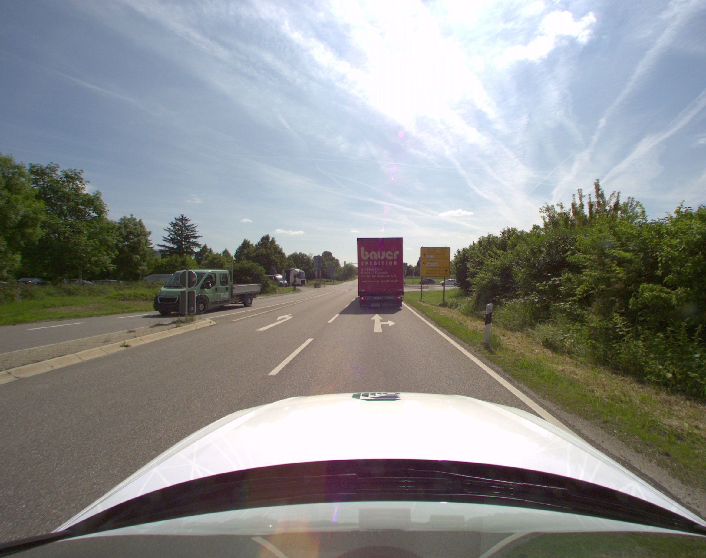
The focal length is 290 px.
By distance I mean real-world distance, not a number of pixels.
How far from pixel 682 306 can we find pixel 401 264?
1131 centimetres

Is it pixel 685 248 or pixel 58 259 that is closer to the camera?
pixel 685 248

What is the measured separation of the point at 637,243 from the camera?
659cm

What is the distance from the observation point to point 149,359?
5.84 m

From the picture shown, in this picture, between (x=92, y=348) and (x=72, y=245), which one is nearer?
(x=92, y=348)

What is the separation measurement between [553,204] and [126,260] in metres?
37.5

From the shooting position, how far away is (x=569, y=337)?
25.4ft

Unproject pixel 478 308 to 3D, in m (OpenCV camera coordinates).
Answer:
(6.41, 1.46, 14.47)

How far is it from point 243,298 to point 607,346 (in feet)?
56.3

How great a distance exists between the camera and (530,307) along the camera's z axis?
10156 millimetres

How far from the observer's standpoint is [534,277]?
36.9 ft

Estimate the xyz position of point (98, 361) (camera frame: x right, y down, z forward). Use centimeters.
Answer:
(-472, 153, 581)

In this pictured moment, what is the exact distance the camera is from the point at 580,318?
824 cm

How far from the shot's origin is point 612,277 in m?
6.87

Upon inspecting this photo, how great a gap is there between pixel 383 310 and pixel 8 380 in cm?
1272

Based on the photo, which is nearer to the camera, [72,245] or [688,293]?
[688,293]

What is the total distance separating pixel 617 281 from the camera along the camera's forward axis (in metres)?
6.62

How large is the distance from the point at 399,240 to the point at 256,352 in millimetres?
11297

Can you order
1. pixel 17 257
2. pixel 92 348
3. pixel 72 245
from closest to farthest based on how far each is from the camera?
pixel 92 348 → pixel 17 257 → pixel 72 245

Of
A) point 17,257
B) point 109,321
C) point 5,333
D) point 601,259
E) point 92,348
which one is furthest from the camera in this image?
point 17,257

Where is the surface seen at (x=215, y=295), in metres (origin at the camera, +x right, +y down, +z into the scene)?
(-6.83, 0.83, 15.20)

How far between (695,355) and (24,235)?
24806 mm

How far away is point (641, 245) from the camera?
653cm
